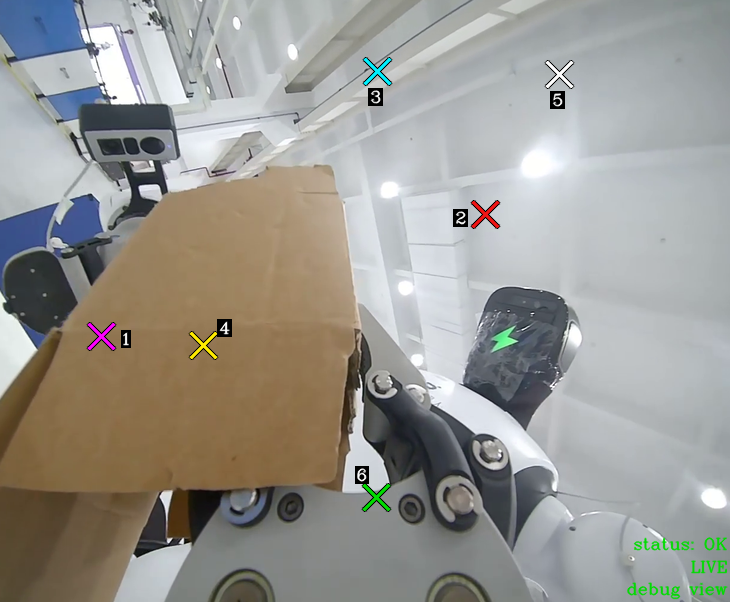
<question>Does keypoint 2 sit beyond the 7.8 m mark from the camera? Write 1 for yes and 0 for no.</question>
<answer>0</answer>
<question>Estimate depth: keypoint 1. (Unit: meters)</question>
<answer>0.06 m</answer>
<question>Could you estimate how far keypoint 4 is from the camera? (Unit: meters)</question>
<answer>0.07 m</answer>
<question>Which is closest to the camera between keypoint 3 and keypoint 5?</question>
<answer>Keypoint 5</answer>
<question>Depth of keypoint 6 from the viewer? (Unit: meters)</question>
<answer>0.06 m</answer>
